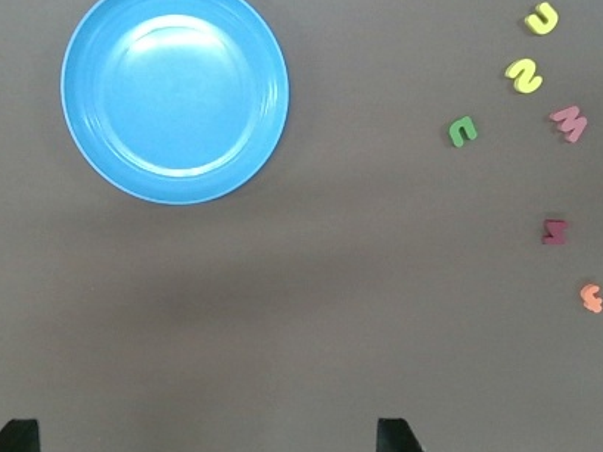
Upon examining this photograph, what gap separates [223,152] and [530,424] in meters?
0.455

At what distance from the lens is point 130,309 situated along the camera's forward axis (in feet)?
1.822

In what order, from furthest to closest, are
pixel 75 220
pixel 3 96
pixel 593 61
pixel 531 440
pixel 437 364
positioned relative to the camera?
pixel 531 440
pixel 437 364
pixel 593 61
pixel 75 220
pixel 3 96

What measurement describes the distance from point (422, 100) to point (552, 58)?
12.8 centimetres

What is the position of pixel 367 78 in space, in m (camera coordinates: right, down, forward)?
(0.060, -0.136, 0.532)

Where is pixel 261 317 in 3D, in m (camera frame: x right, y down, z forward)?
(-0.041, 0.092, 0.578)

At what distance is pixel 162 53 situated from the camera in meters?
0.491

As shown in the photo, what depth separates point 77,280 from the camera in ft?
1.769

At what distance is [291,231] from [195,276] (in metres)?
0.104

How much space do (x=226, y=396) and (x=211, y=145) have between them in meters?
0.265

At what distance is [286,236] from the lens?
0.560 m

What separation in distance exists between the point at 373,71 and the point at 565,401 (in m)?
0.422

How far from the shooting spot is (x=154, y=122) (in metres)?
0.505

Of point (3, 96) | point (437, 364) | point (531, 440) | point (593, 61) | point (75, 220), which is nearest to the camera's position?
point (3, 96)

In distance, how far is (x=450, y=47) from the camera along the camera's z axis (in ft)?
1.759

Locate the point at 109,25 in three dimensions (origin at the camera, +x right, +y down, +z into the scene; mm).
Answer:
(-164, -172, 471)

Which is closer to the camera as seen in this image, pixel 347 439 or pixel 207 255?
pixel 207 255

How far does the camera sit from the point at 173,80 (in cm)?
49.8

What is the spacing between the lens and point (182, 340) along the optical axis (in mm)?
572

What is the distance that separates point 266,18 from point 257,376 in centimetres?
35.3

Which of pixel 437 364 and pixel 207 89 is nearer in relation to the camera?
pixel 207 89

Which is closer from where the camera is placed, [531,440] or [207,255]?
[207,255]

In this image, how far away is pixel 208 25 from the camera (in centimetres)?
48.9
